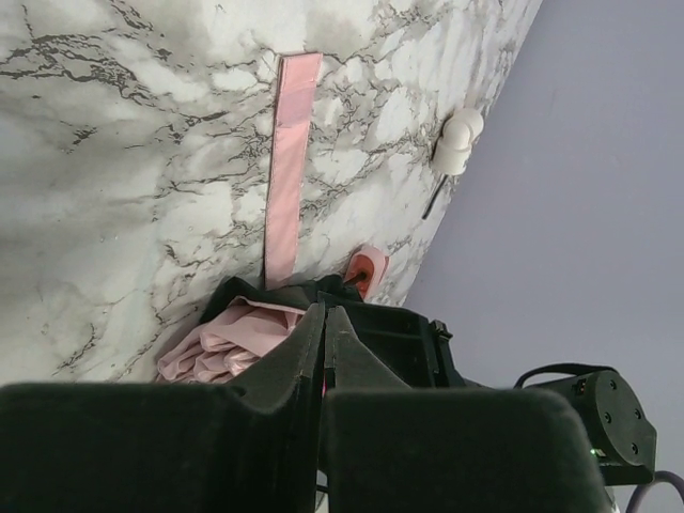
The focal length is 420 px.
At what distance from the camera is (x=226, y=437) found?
3.9cm

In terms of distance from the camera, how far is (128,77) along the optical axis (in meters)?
0.125

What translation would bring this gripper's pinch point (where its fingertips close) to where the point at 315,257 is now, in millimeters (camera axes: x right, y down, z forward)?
(-15, -22, 163)

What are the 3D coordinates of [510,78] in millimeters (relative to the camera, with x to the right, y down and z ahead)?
(262, -289, 656)

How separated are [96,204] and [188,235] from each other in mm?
48

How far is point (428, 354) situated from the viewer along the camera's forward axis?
0.932ft

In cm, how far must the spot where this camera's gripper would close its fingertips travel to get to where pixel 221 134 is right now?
8.6

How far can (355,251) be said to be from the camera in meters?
0.388

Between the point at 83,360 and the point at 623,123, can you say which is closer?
the point at 83,360

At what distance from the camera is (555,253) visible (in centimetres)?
67.0

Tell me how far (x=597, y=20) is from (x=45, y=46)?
28.75 inches

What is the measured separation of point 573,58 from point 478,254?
1.079ft

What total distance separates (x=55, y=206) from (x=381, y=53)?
0.204 metres

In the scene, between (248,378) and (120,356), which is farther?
(120,356)

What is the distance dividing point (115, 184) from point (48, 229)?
2.5 cm

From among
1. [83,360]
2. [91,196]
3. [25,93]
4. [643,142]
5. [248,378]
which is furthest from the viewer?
[643,142]

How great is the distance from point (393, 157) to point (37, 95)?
0.284 metres

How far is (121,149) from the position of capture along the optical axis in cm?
13.4

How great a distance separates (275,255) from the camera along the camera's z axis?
0.254 meters

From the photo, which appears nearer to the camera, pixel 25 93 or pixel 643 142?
pixel 25 93

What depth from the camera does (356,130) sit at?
27.5 cm

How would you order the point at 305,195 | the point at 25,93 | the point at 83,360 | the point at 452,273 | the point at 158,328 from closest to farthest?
1. the point at 25,93
2. the point at 83,360
3. the point at 158,328
4. the point at 305,195
5. the point at 452,273

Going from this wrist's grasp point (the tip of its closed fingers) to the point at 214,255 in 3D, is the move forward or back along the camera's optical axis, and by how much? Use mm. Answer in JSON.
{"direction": "forward", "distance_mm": 55}

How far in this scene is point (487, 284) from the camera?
72.0cm

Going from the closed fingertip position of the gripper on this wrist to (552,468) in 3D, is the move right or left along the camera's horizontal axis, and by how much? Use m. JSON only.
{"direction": "right", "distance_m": 0.021}

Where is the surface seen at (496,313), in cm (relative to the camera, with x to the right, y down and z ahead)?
(26.3, 9.0, 72.3)

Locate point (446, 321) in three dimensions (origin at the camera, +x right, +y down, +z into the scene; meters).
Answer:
(0.184, 0.108, 0.761)
